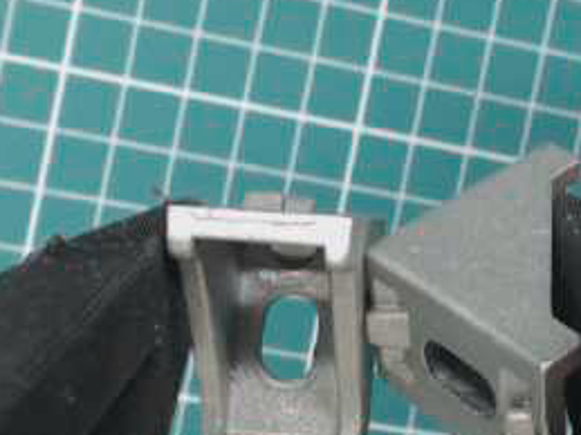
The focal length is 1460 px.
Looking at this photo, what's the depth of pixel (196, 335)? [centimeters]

14.1

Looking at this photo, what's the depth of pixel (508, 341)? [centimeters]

12.2

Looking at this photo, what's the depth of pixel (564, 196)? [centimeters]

14.5

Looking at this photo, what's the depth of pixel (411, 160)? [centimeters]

24.6

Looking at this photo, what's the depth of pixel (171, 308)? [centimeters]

14.5

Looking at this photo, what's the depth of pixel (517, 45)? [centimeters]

24.7

